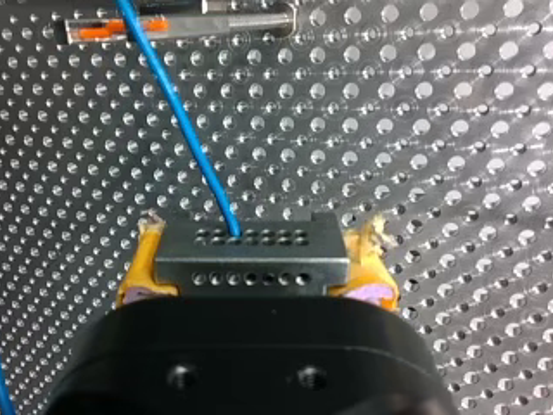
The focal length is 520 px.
| farther item, the grey connector @ (247, 255) vs the spot at pixel (424, 185) | The spot at pixel (424, 185) |
| sensor-to-spot at pixel (462, 178) distance | 300 millimetres |
| the spot at pixel (71, 56) depth | 372 millimetres |
| the spot at pixel (536, 324)-the spot at pixel (99, 225) closer to camera | The spot at pixel (536, 324) |
| the spot at pixel (339, 358) observed depth | 76 millimetres |
